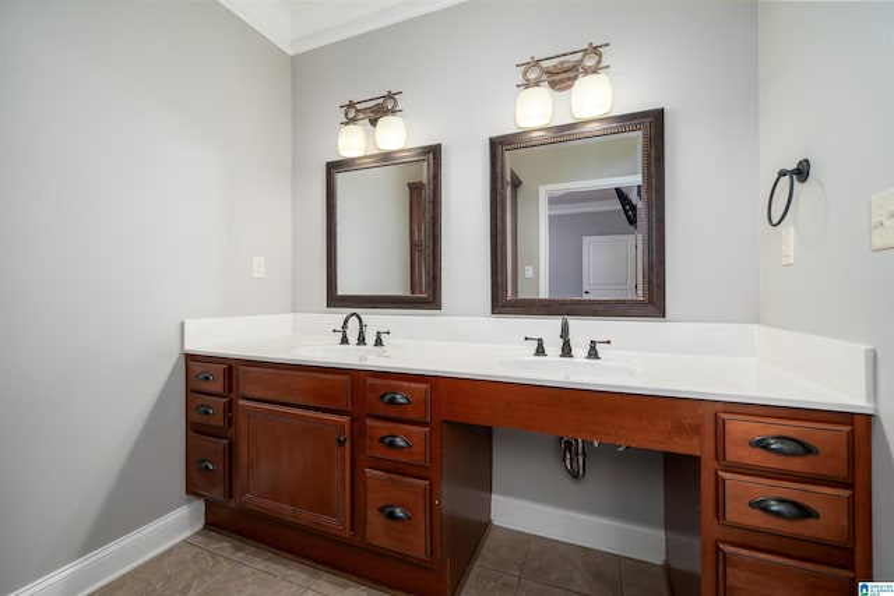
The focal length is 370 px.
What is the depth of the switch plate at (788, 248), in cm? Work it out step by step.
Opposite edges: (787, 226), (787, 266)
Real span ~ 12.6 cm
Apparent span = 266 - 226 = 40 px
Distance from the camera = focal length * real span / apparent span = 370 * 12.6 / 40 = 116.5 cm
